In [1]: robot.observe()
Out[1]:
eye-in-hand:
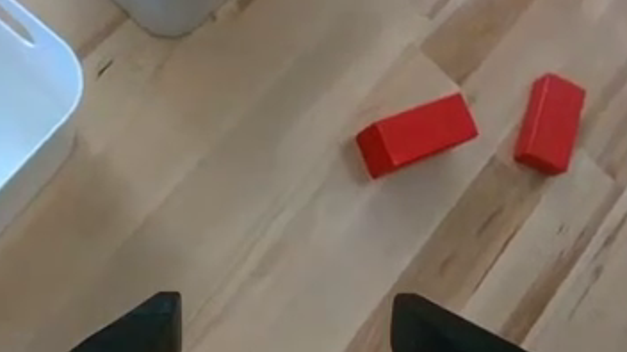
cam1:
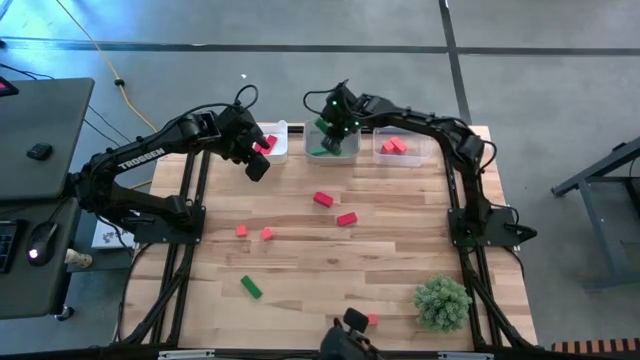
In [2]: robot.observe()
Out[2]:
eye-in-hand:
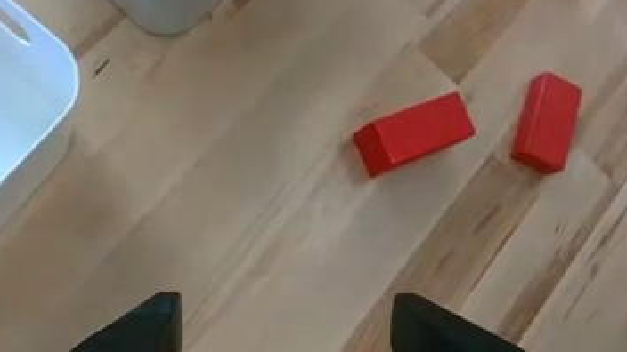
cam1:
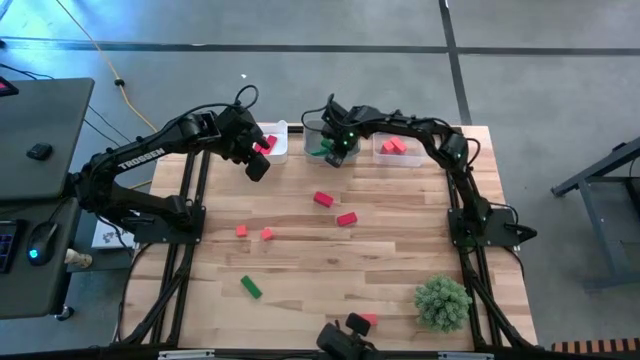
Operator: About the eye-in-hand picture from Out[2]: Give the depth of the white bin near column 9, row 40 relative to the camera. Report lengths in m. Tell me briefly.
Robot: Its depth is about 0.271 m.
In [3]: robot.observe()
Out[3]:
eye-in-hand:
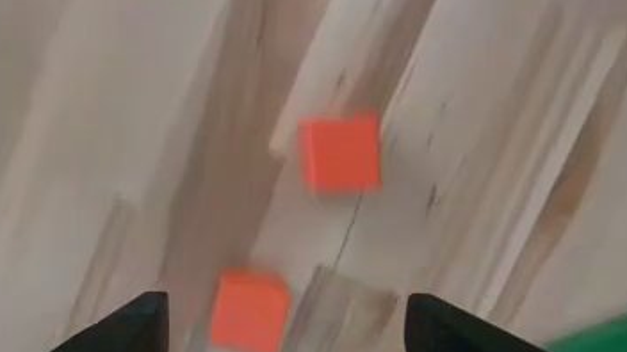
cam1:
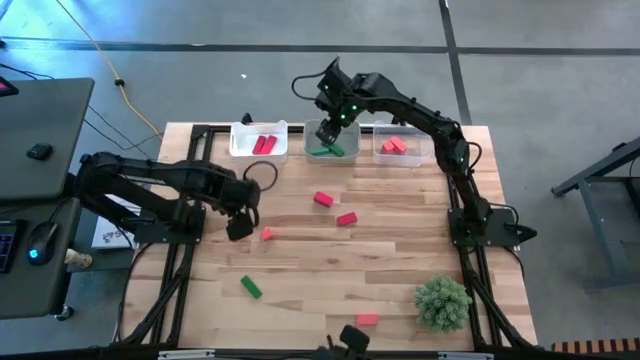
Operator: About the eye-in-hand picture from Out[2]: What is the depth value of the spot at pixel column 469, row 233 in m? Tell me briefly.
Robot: Depth: 0.377 m.
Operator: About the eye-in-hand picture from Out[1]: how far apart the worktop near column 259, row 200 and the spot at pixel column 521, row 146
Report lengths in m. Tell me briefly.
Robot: Straight line: 0.178 m.
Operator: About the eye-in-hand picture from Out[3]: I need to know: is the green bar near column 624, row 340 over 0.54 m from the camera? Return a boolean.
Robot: False
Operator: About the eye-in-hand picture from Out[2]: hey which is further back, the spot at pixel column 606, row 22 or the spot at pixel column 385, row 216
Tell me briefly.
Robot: The spot at pixel column 606, row 22 is more distant.
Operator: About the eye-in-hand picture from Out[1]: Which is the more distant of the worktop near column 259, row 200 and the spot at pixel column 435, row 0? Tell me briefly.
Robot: The spot at pixel column 435, row 0 lies farther out.
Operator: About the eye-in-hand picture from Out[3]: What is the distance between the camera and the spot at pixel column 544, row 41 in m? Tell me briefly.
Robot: It's 0.285 m away.
